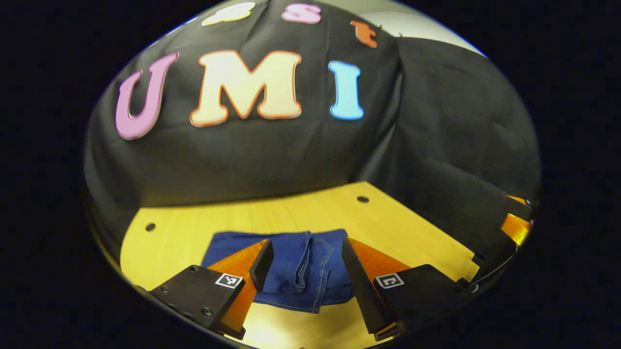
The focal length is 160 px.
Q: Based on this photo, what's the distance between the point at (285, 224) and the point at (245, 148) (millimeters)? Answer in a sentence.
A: From the point at (285, 224) to the point at (245, 148) it is 284 millimetres.
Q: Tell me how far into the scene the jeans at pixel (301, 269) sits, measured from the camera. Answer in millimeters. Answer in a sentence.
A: From the viewpoint of this photo, the jeans at pixel (301, 269) are 261 millimetres away.
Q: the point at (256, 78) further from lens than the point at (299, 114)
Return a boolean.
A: False
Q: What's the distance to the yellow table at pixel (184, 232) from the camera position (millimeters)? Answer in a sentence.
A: From where the picture was taken, the yellow table at pixel (184, 232) is about 328 millimetres away.
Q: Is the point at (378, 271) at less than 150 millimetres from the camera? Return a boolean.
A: True
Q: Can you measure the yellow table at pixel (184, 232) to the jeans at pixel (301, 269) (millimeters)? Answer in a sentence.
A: Measured in 3D, the distance from the yellow table at pixel (184, 232) to the jeans at pixel (301, 269) is 370 millimetres.
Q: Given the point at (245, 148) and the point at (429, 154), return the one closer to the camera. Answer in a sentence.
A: Of the point at (245, 148) and the point at (429, 154), the camera is closer to the point at (245, 148).
